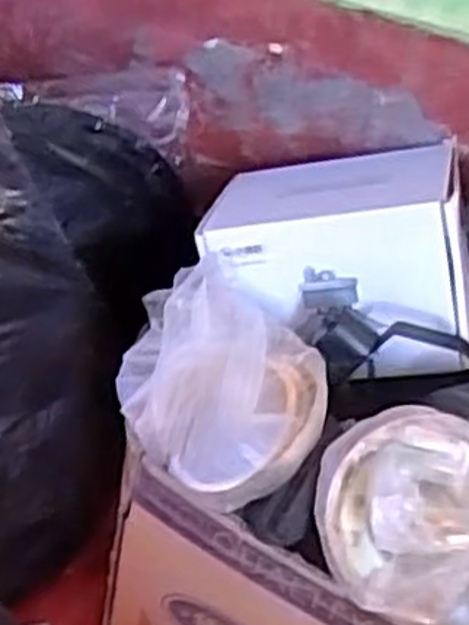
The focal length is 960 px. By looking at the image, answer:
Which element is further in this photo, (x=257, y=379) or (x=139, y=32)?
(x=139, y=32)

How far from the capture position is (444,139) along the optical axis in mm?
789

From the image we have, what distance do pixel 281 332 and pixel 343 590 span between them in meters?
0.19

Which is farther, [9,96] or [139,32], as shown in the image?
[139,32]

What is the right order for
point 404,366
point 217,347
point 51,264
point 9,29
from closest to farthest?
1. point 217,347
2. point 404,366
3. point 51,264
4. point 9,29

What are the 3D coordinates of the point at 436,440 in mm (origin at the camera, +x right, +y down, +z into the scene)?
(134, 86, 637)

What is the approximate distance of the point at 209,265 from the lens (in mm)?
659

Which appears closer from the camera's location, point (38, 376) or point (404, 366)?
point (404, 366)

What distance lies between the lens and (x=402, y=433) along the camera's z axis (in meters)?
0.64

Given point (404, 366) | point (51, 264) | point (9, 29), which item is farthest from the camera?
point (9, 29)

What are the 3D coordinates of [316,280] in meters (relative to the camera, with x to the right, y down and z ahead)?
(0.063, -0.024, 0.742)

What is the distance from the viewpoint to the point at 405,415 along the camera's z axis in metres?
0.64

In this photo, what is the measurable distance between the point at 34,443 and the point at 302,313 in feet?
0.93

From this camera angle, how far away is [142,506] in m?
0.73

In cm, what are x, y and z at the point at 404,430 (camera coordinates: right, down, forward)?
(11.3, 7.9, 63.7)

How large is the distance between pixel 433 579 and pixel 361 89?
39.6 cm

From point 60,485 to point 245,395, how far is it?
29.0 centimetres

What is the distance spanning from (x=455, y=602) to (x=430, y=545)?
61 millimetres

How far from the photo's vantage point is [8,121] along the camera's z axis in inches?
30.51

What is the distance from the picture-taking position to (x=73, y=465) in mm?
876

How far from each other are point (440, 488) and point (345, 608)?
0.360 ft

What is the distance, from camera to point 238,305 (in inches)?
25.56

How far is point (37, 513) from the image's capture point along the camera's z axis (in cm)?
87.0
